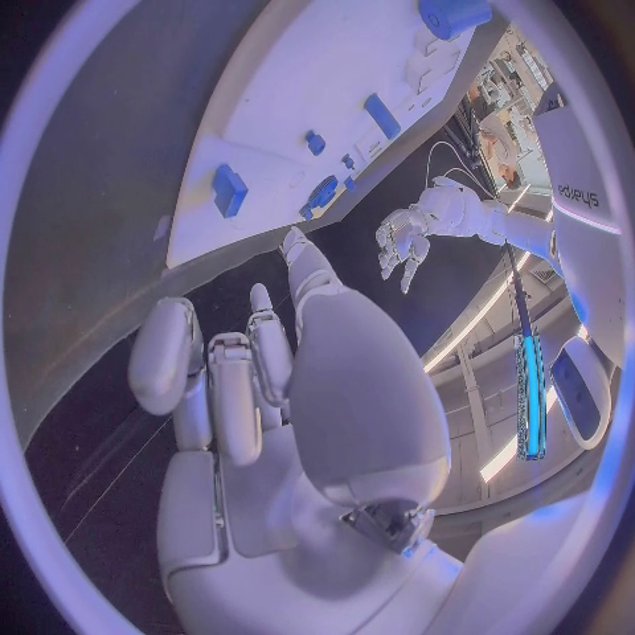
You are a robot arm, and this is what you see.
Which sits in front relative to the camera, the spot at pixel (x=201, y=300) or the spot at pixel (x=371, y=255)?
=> the spot at pixel (x=201, y=300)
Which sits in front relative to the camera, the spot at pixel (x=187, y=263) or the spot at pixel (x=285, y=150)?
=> the spot at pixel (x=285, y=150)
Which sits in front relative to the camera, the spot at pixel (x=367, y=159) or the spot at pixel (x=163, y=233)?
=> the spot at pixel (x=163, y=233)
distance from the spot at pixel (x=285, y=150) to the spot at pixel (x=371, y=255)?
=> 1.06 metres
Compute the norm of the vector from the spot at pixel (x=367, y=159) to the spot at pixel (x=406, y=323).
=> 1.14 metres
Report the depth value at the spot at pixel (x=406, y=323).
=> 1.21 metres
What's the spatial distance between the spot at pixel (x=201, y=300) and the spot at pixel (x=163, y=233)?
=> 0.67 metres
